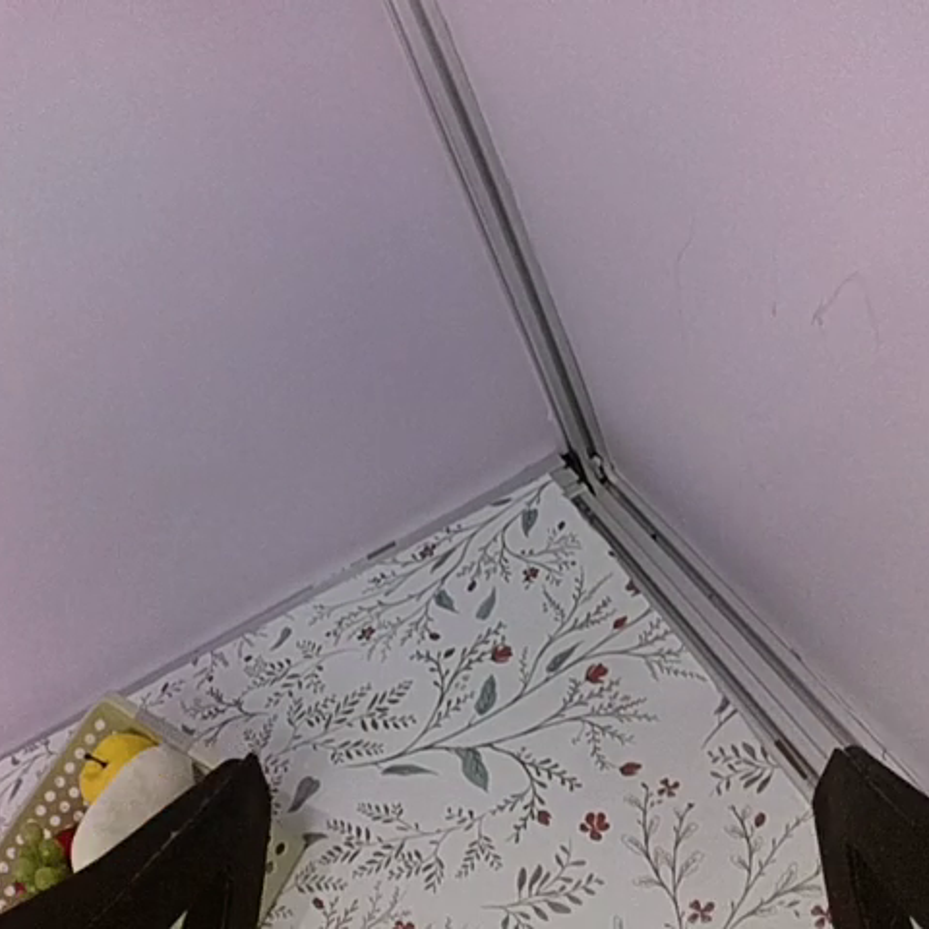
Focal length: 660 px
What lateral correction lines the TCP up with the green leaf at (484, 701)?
Just about 0.033 m left.
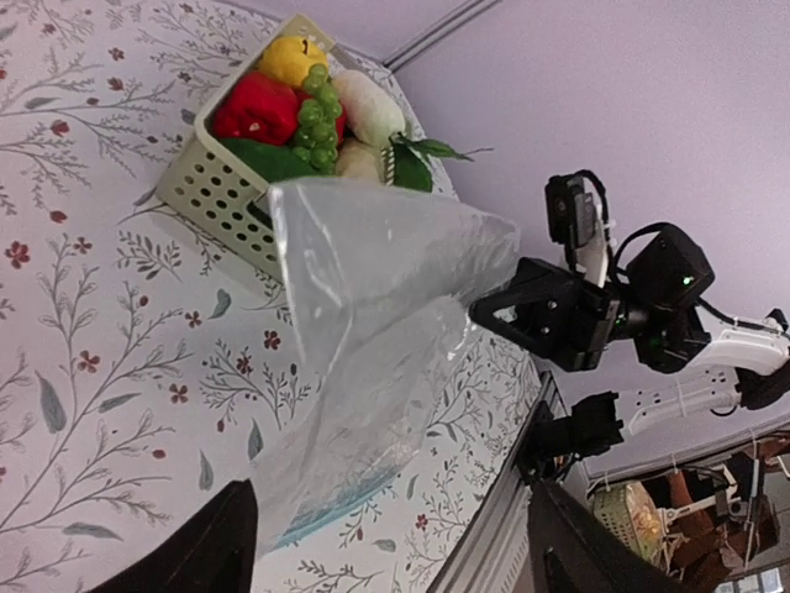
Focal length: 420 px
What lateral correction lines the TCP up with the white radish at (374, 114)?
Just about 0.018 m left.
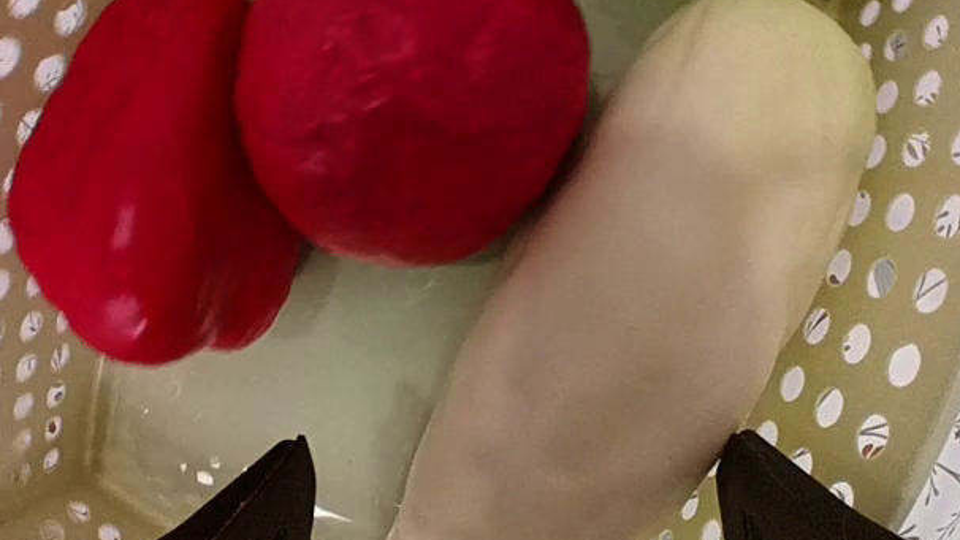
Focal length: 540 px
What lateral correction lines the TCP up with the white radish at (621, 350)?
Just about 0.018 m right.
